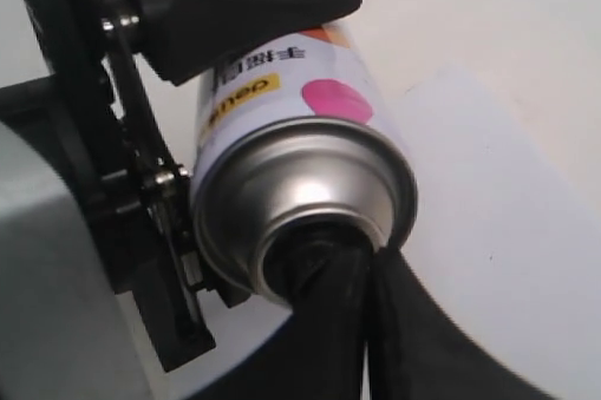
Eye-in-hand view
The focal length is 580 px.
1. Does the extended centerline of the gripper come within 0.01m of the can at (304, 172)?
1) No
2) Yes
1)
2. Along the approach direction, how far is the can at (304, 172) past the fingertips?
1) 0.013m
2) 0.003m
3) 0.027m
4) 0.006m
3)
